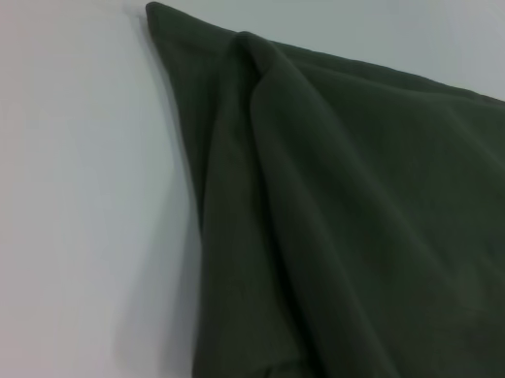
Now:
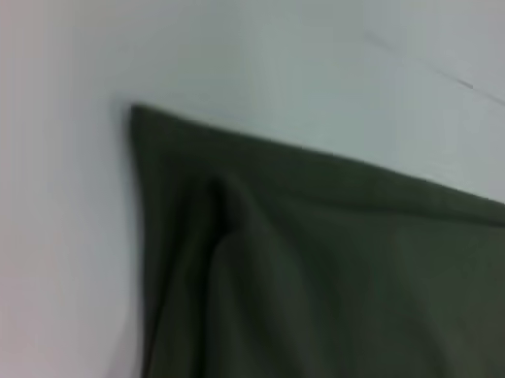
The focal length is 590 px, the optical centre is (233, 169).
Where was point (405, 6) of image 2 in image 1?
[504, 83]
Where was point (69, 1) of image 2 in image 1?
[134, 119]
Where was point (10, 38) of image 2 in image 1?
[71, 164]
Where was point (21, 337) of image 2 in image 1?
out of view
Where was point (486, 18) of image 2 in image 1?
out of view
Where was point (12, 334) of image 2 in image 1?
out of view
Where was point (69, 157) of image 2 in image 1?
[151, 291]
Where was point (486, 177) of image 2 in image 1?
out of view
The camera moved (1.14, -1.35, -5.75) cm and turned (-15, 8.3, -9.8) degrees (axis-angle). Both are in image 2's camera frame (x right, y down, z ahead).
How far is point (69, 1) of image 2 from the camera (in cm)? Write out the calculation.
Match in image 1: (134, 119)
Lens distortion: small
Without the rotation = (134, 119) rotated by (15, -8.3, 9.8) degrees = (59, -75)
Shift in y = -75 - 1 = -76 px
Pixels from centre = -75 - 169 = -244 px
Depth = (focal length * move down - pixels from centre * move ahead) / shift = (590 * (-1.35) - (-244) * (-5.75)) / (-76) = (-796.5 - 1403) / (-76) = -2199.5 / (-76) = 28.9 cm
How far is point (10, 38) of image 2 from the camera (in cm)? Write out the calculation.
Match in image 1: (71, 164)
Lens distortion: small
Without the rotation = (71, 164) rotated by (15, -8.3, 9.8) degrees = (-18, -37)
Shift in y = -37 - 38 = -75 px
Pixels from centre = -37 - 169 = -206 px
Depth = (focal length * move down - pixels from centre * move ahead) / shift = (590 * (-1.35) - (-206) * (-5.75)) / (-75) = (-796.5 - 1184.5) / (-75) = -1981 / (-75) = 26.4 cm
